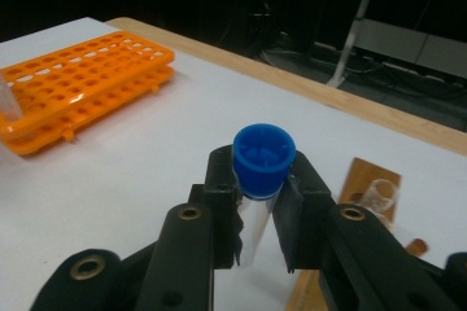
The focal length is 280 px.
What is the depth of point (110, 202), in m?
0.273
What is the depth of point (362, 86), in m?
1.727
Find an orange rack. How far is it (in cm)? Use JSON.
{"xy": [74, 83], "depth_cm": 33.4}
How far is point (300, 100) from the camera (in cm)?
42.5
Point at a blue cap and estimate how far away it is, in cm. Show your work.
Location: (263, 147)
Edges: (264, 125), (264, 197)
Size in the image = 197 − 125 = 72 px
True size ≈ 2.3 cm
Depth = focal length × true size / size in the image = 280 × 2.3 / 72 = 8.9 cm
